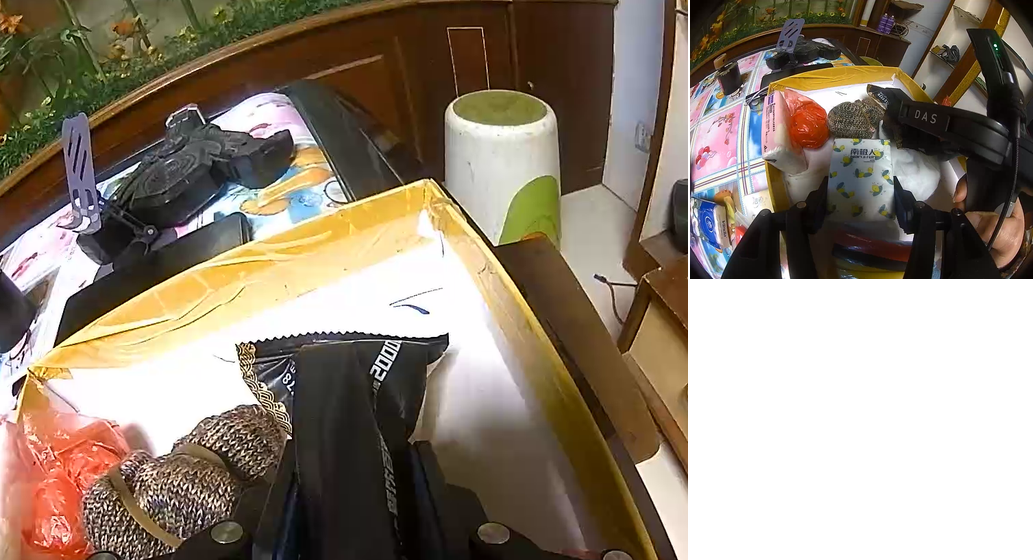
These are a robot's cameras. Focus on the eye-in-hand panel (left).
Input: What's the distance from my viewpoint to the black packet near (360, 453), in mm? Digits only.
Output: 97
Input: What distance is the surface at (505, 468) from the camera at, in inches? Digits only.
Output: 4.8
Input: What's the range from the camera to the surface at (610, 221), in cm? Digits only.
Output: 123.8
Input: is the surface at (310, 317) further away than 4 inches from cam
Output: Yep
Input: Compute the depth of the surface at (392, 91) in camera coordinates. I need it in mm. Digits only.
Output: 1168
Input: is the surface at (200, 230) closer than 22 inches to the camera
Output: Yep
